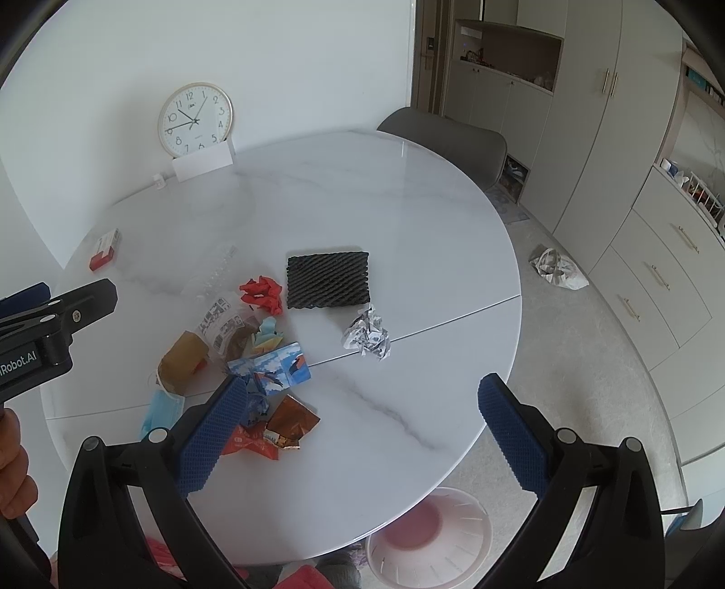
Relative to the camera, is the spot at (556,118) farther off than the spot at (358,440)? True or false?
True
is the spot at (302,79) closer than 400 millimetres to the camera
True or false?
False
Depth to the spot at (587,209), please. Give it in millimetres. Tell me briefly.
The camera is 1247 millimetres from the spot at (587,209).
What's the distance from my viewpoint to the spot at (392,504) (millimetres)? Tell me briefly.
It's roughly 254 millimetres from the lens.
